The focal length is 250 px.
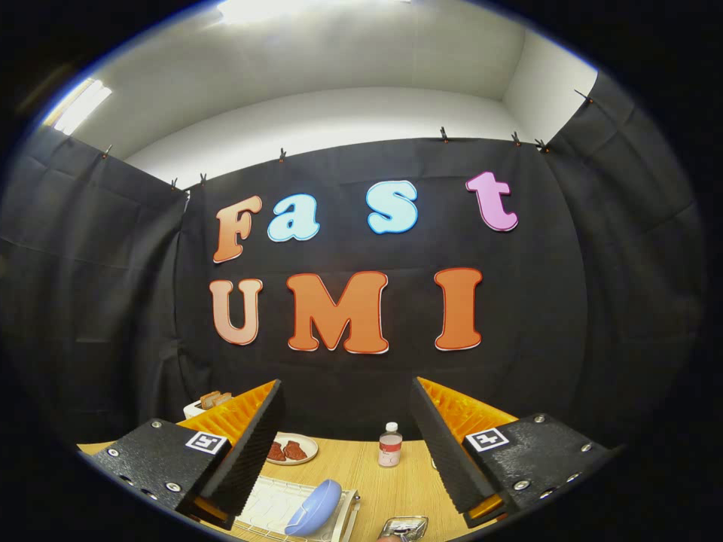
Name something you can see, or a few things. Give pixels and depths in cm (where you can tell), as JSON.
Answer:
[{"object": "basket", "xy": [402, 527]}, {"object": "rack", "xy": [269, 503]}, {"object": "bottle", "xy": [390, 445], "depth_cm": 44.5}, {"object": "blue plate", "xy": [314, 509]}, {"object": "table", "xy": [378, 481]}]

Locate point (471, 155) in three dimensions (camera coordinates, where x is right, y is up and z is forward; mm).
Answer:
(432, 518, 794)

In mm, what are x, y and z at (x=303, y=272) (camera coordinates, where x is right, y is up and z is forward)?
(-197, -4, 831)

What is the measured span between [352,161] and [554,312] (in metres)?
0.979

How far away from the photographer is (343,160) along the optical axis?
898 millimetres

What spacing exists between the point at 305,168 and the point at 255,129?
26.19 inches

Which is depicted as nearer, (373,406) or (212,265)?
(373,406)

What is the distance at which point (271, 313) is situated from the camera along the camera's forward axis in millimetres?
830

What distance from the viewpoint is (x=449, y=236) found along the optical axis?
2.470ft

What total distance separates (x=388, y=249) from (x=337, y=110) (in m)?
0.999

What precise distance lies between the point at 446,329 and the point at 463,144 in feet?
2.647

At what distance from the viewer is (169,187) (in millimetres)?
959

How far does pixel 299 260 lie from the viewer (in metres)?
0.845

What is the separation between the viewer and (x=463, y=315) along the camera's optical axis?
698 millimetres

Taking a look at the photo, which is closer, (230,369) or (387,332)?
(387,332)

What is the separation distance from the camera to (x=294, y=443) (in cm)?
56.4

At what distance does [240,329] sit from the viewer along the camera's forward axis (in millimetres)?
847

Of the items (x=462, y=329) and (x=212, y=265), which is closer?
(x=462, y=329)
